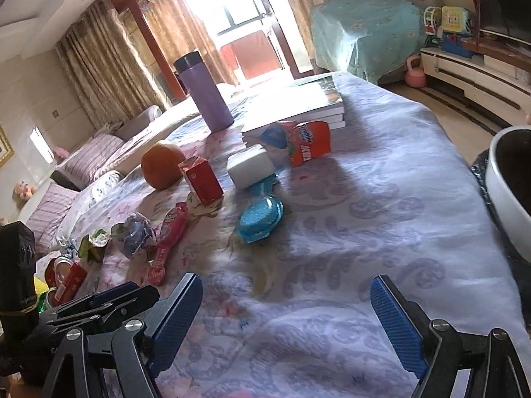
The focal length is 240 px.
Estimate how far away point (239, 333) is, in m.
0.156
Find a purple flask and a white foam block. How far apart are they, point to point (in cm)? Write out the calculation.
Purple flask: pixel (192, 70), depth ≈ 40.4 cm
White foam block: pixel (250, 166), depth ≈ 26.1 cm
Offset in the image plane ≈ 28.6 cm
Depth offset = 40.4 − 26.1 = 14.3 cm
Total distance = √(offset in the image plane² + depth offset²) = √(28.6² + 14.3²) = 32.0 cm
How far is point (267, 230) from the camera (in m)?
0.198
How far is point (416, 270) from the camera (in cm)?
13.5
